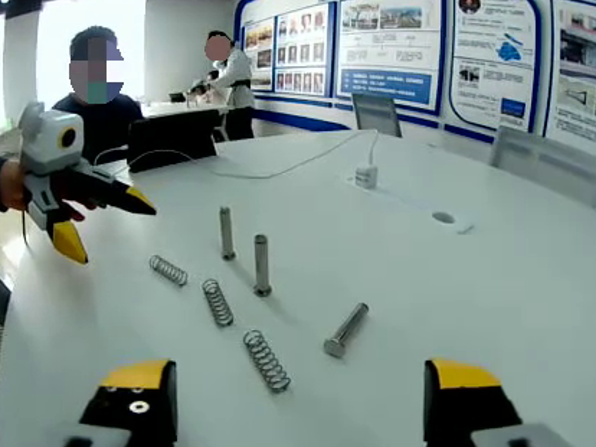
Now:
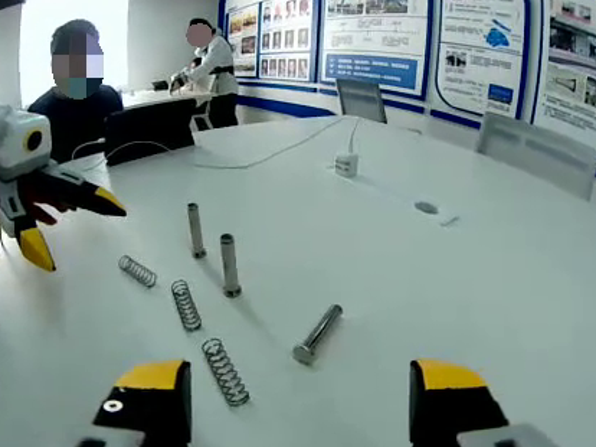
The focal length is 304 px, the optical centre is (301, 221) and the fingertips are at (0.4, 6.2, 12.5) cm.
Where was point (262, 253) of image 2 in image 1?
[289, 256]
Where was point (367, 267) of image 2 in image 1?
[389, 270]
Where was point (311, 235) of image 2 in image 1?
[335, 241]
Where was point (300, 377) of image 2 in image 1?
[329, 369]
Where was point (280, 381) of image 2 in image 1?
[311, 372]
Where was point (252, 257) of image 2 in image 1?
[278, 261]
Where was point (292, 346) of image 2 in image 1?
[323, 340]
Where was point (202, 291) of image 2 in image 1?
[233, 290]
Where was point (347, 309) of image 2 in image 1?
[371, 307]
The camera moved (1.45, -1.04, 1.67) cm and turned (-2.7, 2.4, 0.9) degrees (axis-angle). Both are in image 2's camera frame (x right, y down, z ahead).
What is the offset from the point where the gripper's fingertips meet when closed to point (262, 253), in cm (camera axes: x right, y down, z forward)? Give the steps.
Same point in image 1: (289, 256)
Lens distortion: small
Without the rotation = (289, 256) rotated by (2.7, -2.4, -0.9) degrees = (277, 242)
Shift in x = 277 − 262 = 15 px
Pixels from centre = 277 − 301 = -24 px
Depth = (focal length × move right − pixels from centre × move ahead) / shift = (304 × 1.45 − (-24) × 1.67) / 15 = (440.8 − (-40.08)) / 15 = 480.88 / 15 = 32.1 cm
Right of the camera = (x − centre x) × depth / focal length = (262 − 301) × 32.1 / 304 = -4.1 cm
Down from the camera = (y − centre y) × depth / focal length = (253 − 221) × 32.1 / 304 = 3.4 cm
Offset = (right, down, depth) − fingertips = (-4.1, 3.4, 32.1) − (0.4, 6.2, 12.5) = (-4.5, -2.8, 19.6) cm
Between the fingers? no
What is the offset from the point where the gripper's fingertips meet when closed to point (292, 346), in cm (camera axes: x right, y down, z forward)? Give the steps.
Same point in image 1: (323, 340)
Lens distortion: small
Without the rotation = (323, 340) rotated by (2.7, -2.4, -0.9) degrees = (312, 323)
Shift in y = 323 − 346 = -23 px
Pixels from centre = 323 − 221 = 102 px
Depth = (focal length × move down − pixels from centre × move ahead) / shift = (304 × (-1.04) − 102 × 1.67) / (-23) = (-316.16 − 170.34) / (-23) = -486.5 / (-23) = 21.2 cm
Right of the camera ≈ -0.7 cm
Down from the camera ≈ 9.3 cm
Offset = (right, down, depth) − fingertips = (-0.7, 9.3, 21.2) − (0.4, 6.2, 12.5) = (-1.1, 3.1, 8.7) cm
Between the fingers? no
